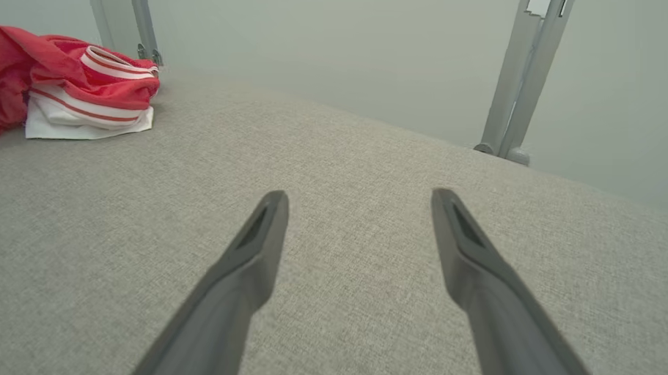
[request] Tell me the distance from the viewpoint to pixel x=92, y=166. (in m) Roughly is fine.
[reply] 0.30
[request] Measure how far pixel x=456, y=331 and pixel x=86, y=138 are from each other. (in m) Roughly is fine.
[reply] 0.35
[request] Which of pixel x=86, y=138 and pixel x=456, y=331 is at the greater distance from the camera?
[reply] pixel x=86, y=138
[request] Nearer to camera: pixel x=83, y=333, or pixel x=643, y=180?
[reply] pixel x=83, y=333
